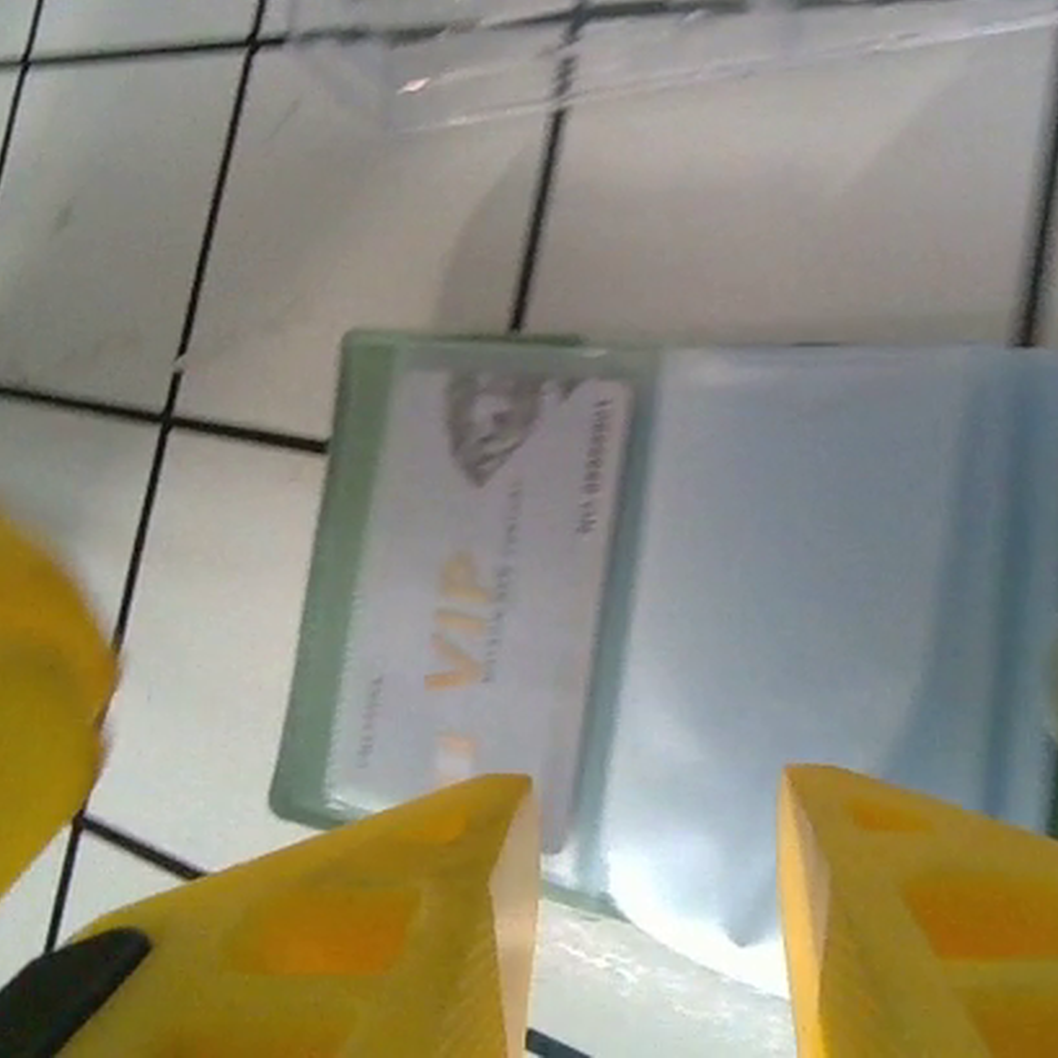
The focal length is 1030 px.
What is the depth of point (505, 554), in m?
0.20
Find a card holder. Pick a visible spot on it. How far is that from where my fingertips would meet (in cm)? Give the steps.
Where the fingertips would meet: pixel (653, 825), depth ≈ 9.3 cm
Card holder: pixel (839, 593), depth ≈ 16.1 cm
Forward = object depth - fingertip depth = 16.1 - 9.3 = 6.8 cm
Right of the fingertips ≈ 3.1 cm
Down from the fingertips ≈ -1.1 cm
Straight-line distance = sqrt(forward^2 + right^2 + down^2) = sqrt(6.8^2 + 3.1^2 + (-1.1)^2) = 7.6 cm
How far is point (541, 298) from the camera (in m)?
0.21
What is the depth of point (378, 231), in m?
0.23
